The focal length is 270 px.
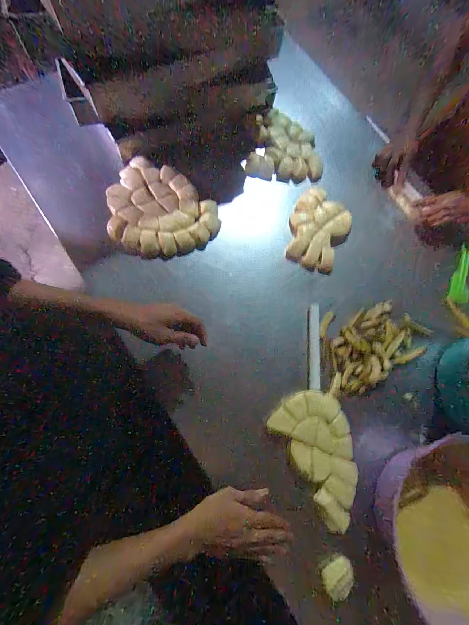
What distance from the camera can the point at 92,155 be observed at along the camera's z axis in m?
0.625

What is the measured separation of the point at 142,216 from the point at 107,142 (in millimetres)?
188

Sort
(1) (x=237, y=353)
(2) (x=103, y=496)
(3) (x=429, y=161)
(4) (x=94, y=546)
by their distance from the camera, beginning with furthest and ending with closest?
(3) (x=429, y=161) → (1) (x=237, y=353) → (2) (x=103, y=496) → (4) (x=94, y=546)

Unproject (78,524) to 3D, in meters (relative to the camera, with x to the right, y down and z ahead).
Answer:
(-0.190, 0.258, 0.332)

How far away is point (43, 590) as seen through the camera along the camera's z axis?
0.280 meters

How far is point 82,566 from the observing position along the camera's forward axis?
312mm

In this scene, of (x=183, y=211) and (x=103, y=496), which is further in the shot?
(x=183, y=211)

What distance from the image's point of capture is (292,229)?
66.6 cm

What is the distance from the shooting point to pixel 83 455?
371 millimetres

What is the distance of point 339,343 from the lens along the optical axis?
0.590 m

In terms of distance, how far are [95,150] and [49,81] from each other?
12.6cm

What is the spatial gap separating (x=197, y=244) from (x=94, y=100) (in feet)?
1.088

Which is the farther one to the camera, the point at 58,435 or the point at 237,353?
the point at 237,353

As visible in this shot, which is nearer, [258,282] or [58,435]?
[58,435]

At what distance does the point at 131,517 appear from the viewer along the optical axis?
37.1 cm

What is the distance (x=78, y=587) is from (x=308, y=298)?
1.929 feet

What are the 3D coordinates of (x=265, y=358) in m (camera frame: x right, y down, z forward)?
(0.067, 0.100, 0.589)

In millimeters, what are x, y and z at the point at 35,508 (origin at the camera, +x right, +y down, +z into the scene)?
(-232, 229, 318)

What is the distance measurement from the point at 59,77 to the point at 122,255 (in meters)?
0.339

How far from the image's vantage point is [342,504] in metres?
0.502

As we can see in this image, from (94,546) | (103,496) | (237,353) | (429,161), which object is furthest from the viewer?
(429,161)

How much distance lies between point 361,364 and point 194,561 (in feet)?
1.493

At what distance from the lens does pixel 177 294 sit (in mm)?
625
